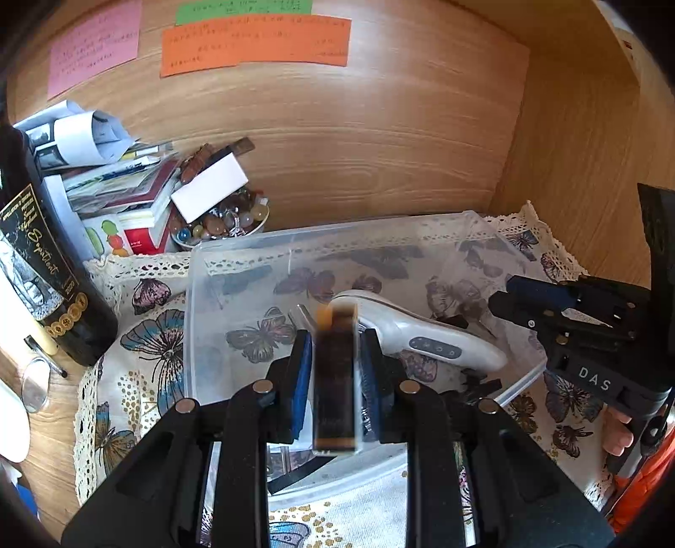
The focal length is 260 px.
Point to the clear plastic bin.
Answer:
(198, 295)

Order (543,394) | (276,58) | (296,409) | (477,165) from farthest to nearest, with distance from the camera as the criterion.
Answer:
1. (477,165)
2. (276,58)
3. (543,394)
4. (296,409)

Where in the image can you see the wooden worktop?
(38, 455)

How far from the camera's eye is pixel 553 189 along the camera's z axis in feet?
0.937

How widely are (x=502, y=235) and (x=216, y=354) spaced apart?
39.9 cm

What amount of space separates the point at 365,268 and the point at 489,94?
0.337 metres

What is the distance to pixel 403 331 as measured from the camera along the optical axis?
173 millimetres

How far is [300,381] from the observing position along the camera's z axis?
0.279 ft

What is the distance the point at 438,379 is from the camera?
0.578 feet

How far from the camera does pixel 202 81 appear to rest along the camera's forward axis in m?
0.190

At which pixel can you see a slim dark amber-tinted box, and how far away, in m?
(336, 380), 0.103 m

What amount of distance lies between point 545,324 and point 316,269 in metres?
0.205

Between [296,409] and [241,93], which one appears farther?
[241,93]

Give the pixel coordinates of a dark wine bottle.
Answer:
(42, 270)

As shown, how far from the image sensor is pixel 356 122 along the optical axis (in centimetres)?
27.7

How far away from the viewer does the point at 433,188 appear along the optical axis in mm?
373

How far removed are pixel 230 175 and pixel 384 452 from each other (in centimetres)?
25.0

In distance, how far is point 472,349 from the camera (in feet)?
0.548

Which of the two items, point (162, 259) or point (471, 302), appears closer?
point (162, 259)

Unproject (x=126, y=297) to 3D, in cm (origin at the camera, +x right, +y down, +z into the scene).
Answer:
(-20.3, 2.5, 18.7)

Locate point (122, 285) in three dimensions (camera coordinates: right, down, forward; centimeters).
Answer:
(-20.8, 1.3, 18.6)
